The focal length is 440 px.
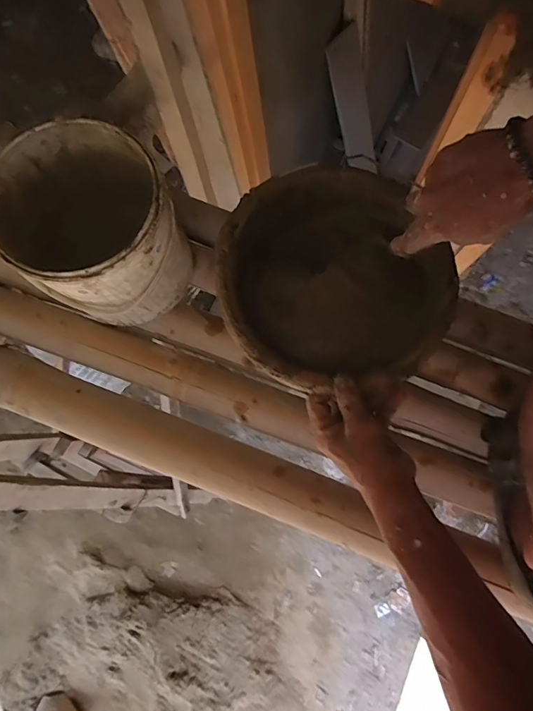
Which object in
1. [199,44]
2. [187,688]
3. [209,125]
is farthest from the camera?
[187,688]

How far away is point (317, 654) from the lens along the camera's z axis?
2439mm

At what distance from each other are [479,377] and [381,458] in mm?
283

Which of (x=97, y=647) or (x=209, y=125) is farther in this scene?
(x=97, y=647)

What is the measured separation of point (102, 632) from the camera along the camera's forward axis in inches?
93.65

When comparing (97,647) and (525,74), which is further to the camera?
(97,647)

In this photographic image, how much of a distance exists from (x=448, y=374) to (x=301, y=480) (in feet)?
0.818

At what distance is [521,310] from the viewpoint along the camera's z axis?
247.5 centimetres

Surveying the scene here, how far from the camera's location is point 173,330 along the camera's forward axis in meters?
0.611

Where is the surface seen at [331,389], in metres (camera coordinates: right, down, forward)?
(0.065, 0.033, 0.436)

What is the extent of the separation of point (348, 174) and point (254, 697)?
261.8 centimetres

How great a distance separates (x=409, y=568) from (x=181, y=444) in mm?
304

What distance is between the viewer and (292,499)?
1.799 feet

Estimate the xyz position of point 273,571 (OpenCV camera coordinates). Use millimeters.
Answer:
(43, 1163, 2466)

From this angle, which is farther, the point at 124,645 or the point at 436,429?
the point at 124,645

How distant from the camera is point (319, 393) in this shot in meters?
0.439

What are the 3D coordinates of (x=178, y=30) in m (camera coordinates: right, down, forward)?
(-0.156, -0.578, 0.757)

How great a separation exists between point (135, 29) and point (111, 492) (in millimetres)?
1056

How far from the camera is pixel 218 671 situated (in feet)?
7.247

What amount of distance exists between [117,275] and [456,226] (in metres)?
0.331

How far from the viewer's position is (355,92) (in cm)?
208.6

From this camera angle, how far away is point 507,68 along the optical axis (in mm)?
530

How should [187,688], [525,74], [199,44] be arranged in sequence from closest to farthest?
[525,74], [199,44], [187,688]
